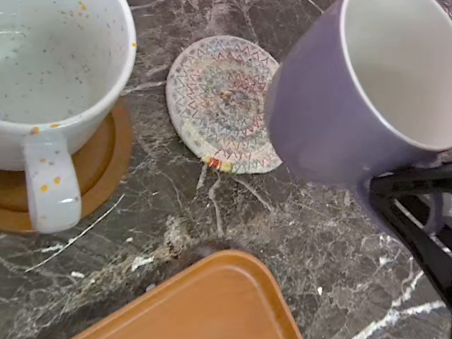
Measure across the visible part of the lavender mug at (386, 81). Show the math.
True span ≈ 11.3 cm
Opposite edges: (305, 180), (445, 12)
Apparent span = √((445 - 305)² + (180 - 12)²) = 219 px
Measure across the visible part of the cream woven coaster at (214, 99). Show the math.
True span ≈ 10.2 cm
Opposite edges: (221, 35), (224, 172)
Apparent span = √((224 - 221)² + (172 - 35)²) = 137 px
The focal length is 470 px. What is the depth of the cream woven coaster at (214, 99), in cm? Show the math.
Depth = focal length × true span / apparent span = 470 × 10.2 / 137 = 35.0 cm
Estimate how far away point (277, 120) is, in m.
0.257
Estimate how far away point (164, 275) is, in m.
0.297
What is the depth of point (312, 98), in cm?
22.5
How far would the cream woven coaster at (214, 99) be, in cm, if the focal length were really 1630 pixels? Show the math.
Depth = focal length × true span / apparent span = 1630 × 10.2 / 137 = 121.4 cm
